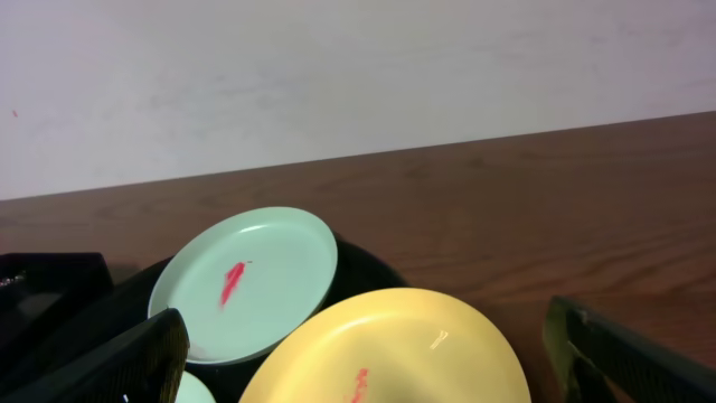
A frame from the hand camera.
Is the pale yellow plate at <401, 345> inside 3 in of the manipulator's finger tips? No
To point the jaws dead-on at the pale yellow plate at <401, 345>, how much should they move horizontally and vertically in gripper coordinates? 1.3 in to the right, 5.3 in down
